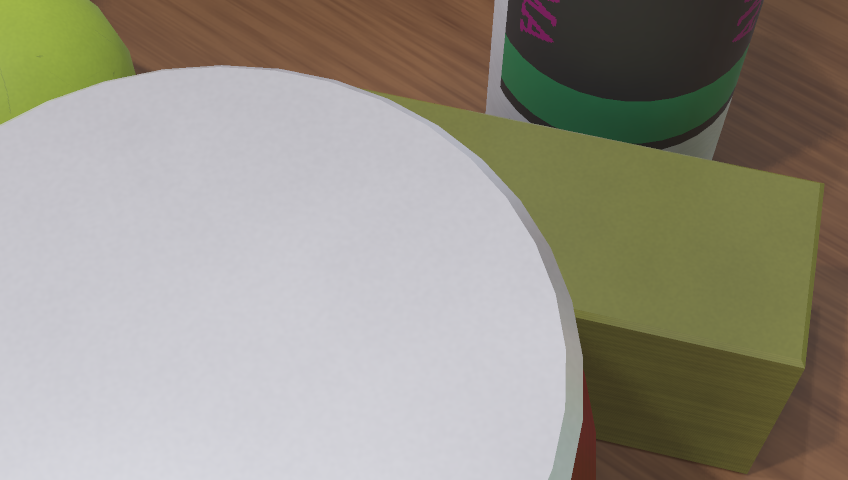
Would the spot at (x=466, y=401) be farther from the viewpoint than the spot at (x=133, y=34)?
No.
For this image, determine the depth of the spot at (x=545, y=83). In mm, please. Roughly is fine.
260 millimetres.
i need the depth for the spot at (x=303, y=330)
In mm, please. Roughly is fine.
136 millimetres.
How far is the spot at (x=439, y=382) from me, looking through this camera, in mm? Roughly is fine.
133 millimetres.
